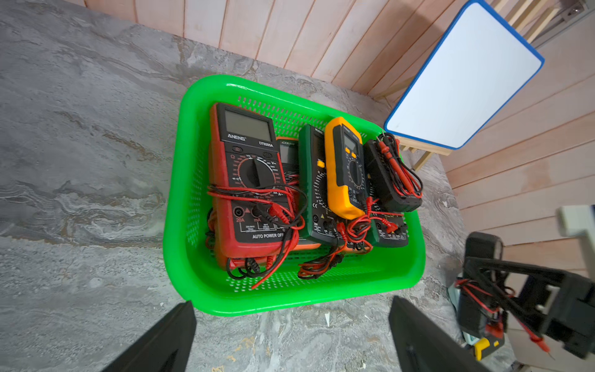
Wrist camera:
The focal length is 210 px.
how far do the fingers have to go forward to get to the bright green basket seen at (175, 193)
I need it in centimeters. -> 11.3 cm
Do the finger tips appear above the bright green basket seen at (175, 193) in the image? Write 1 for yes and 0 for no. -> 0
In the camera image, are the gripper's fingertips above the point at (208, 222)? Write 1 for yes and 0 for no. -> 0
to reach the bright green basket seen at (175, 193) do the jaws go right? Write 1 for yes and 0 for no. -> 0
